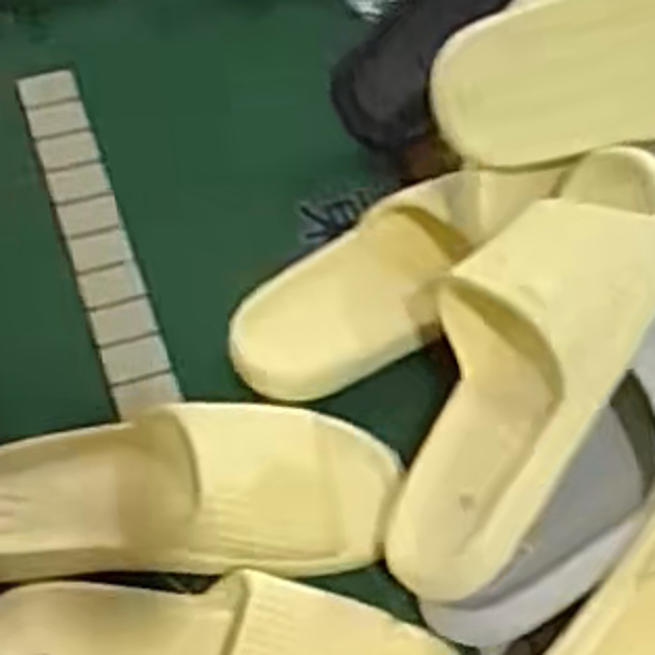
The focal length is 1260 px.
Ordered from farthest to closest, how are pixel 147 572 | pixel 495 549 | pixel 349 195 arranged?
pixel 349 195 → pixel 147 572 → pixel 495 549

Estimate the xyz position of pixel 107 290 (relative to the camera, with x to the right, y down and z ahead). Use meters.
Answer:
(-0.140, -0.023, 0.818)

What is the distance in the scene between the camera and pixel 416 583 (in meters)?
0.641

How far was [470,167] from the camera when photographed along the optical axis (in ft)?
2.353

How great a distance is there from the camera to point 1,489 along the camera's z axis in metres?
0.714

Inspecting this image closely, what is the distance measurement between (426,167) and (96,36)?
0.273 metres

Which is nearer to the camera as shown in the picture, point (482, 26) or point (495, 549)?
point (495, 549)

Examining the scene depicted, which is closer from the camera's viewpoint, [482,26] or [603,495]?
[603,495]

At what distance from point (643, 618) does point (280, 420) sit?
9.26 inches

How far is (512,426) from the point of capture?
0.668m

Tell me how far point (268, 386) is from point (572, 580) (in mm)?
237

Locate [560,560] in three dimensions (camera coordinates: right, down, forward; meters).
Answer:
(0.119, 0.119, 0.638)

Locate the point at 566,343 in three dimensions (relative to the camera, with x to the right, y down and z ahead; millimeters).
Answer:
(118, 8, 624)

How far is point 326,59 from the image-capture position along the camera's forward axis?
2.967ft

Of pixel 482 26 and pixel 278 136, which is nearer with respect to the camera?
pixel 482 26

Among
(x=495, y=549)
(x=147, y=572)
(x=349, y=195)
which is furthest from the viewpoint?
(x=349, y=195)

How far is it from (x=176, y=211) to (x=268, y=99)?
10.1 cm

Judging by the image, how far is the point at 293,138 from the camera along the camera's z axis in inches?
34.78

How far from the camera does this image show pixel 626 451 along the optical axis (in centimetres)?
64.2

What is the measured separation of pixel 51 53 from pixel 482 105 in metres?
0.377

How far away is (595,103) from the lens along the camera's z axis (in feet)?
2.386

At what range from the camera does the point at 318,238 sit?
2.818 feet

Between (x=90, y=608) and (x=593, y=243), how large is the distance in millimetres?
328
